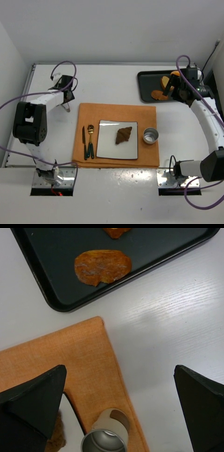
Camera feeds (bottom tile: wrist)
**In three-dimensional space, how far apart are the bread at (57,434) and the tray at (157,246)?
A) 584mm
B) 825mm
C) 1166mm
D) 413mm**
D) 413mm

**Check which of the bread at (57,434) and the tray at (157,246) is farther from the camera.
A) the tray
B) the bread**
B) the bread

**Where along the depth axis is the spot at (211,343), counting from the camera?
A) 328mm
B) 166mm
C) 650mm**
A) 328mm

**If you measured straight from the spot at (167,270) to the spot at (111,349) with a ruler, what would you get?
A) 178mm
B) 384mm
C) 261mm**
A) 178mm

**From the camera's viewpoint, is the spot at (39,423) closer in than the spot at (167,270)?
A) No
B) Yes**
B) Yes

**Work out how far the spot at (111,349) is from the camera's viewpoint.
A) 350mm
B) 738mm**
A) 350mm

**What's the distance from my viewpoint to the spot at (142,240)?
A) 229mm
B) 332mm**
B) 332mm

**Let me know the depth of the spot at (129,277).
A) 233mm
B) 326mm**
B) 326mm

